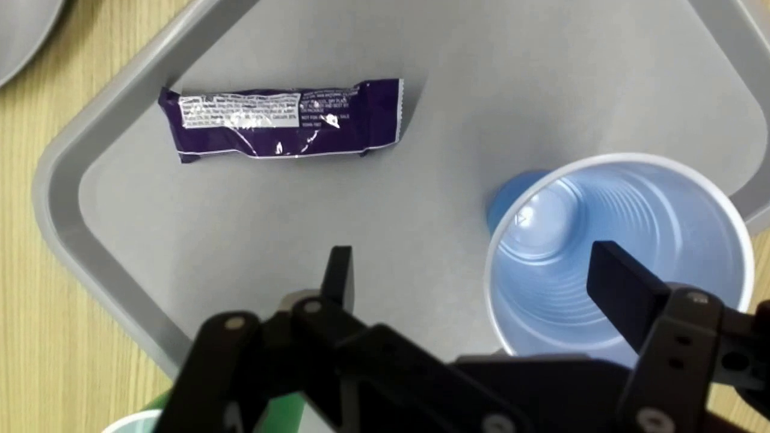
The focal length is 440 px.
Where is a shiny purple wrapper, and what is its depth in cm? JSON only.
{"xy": [331, 135], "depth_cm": 25.5}
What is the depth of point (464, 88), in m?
0.26
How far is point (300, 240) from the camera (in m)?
0.29
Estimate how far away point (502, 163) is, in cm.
27.1
